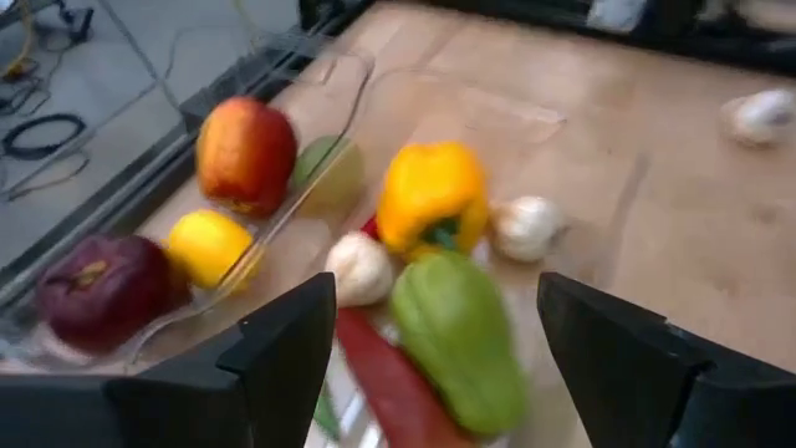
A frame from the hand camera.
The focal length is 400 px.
For the lemon to be deleted by the crop, which half of the frame should be trimmed off, right or left?
=> left
In a horizontally flipped copy of this image, which side of the yellow pepper seen at [430, 193] would the lemon be on, left or right?
=> right
If a crop box centered on the dark red apple were slid until it was centered on the green pepper seen at [459, 339], would it slide left or right?
=> right
Looking from the camera, on which side of the yellow pepper seen at [430, 193] would you find the dark red apple, left or right?
=> left
